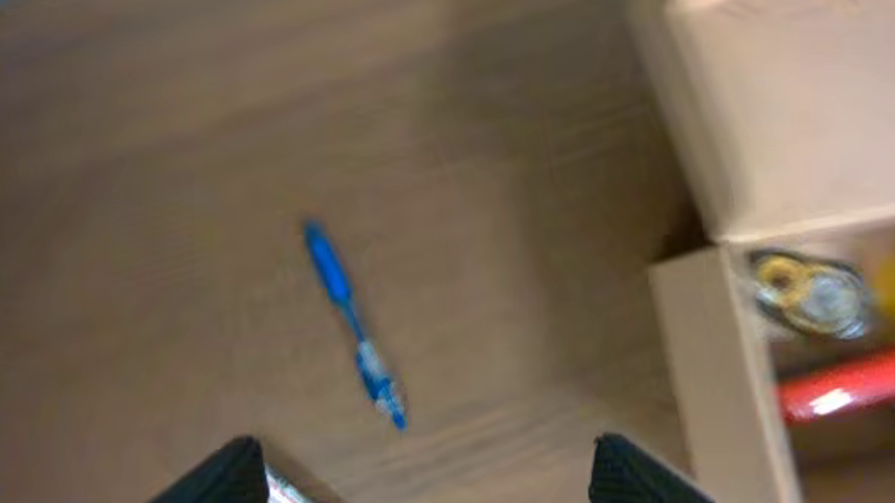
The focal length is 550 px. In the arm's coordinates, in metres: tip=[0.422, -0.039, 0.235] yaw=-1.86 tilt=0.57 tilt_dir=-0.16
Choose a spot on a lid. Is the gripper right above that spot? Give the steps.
Lid: at (827, 64)
Where the gripper would land: (464, 369)
Error right in the image: about 0.177 m
Error up in the image: about 0.154 m
Image right, in the arm's axes = (cos(yaw), sin(yaw)) = (cos(-1.86), sin(-1.86)) = (-0.285, -0.958)
Image up, in the arm's axes = (-sin(yaw), cos(yaw)) = (0.958, -0.285)
Move = error right * image right + error up * image up = 0.177 * (-0.285, -0.958) + 0.154 * (0.958, -0.285) = (0.097, -0.213) m
Goal = tip + move = (0.422, -0.039) + (0.097, -0.213) = (0.519, -0.252) m
Distance to move = sqrt(0.097^2 + (-0.213)^2) = 0.234 m
Lined up (within 0.02 m)? 0.234 >= 0.02, so no
